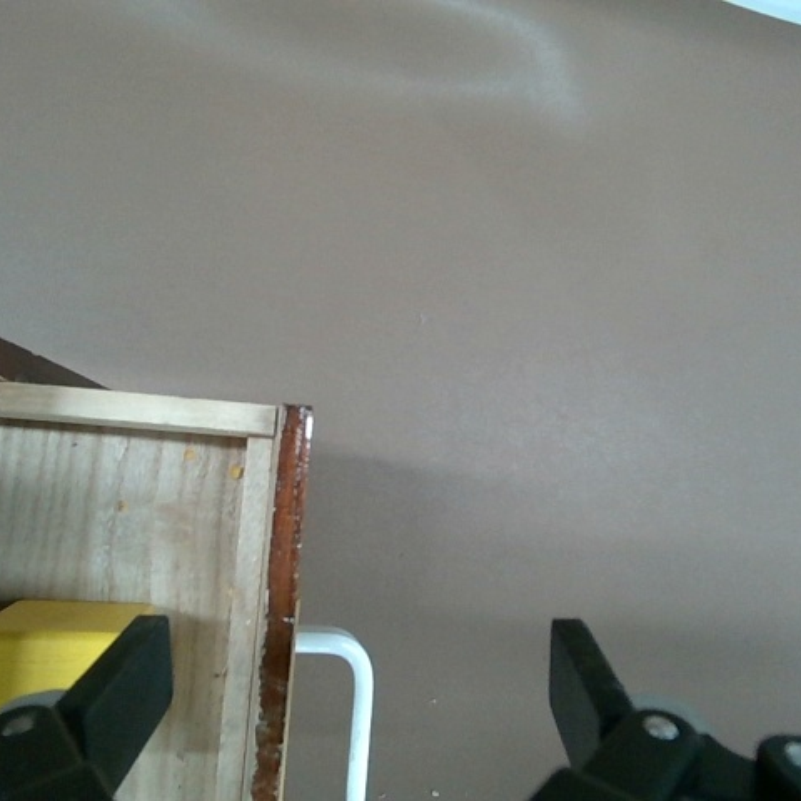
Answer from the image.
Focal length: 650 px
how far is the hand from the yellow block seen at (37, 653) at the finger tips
Distance is 4.3in.
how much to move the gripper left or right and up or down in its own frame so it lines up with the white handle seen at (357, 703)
The gripper should go 0.2in to the left and 2.0in down.
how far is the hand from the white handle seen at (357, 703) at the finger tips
Distance is 3.3in.
